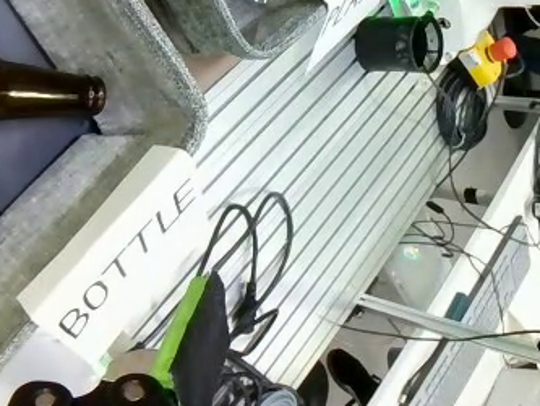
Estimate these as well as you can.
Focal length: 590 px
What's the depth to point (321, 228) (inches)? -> I'd say 32.5 inches.
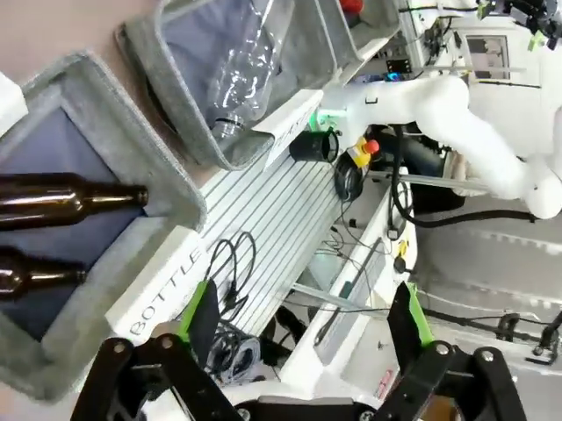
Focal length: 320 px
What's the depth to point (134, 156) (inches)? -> I'd say 12.5 inches.
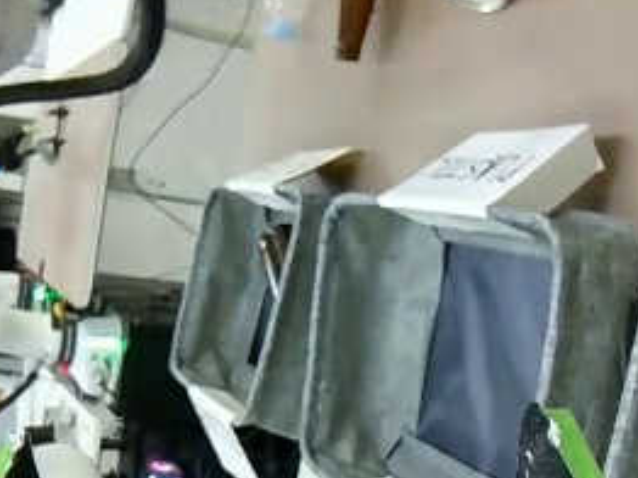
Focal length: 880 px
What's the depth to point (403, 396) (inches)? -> I'd say 28.1 inches.
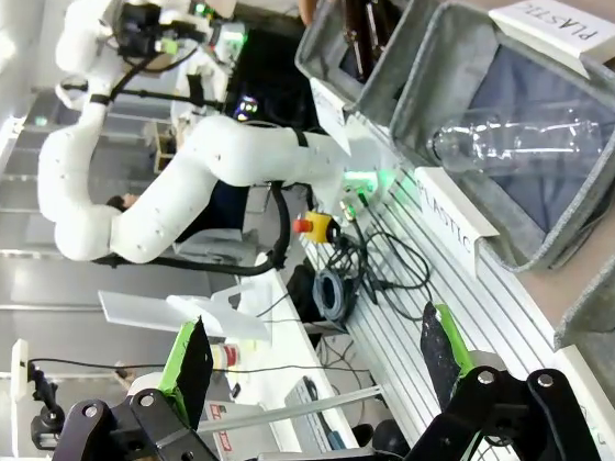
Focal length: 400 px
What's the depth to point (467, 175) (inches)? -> I'd say 19.9 inches.
